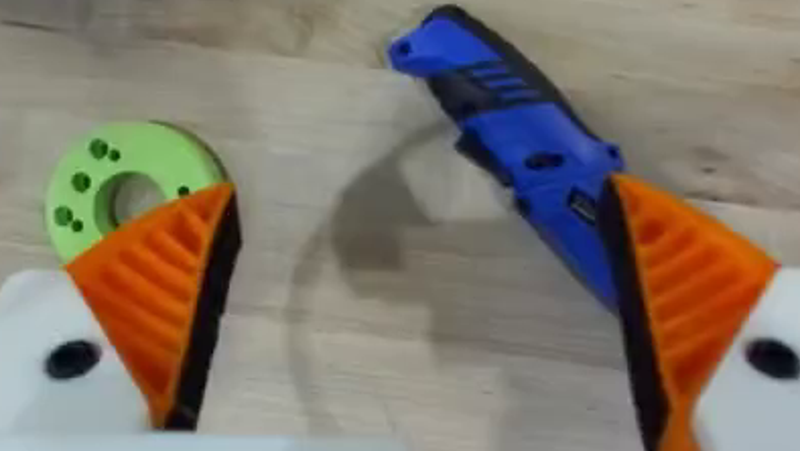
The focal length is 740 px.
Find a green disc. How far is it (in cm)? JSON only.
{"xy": [151, 151], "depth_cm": 37.2}
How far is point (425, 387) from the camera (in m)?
0.384
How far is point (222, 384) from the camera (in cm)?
38.9
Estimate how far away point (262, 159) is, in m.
0.389
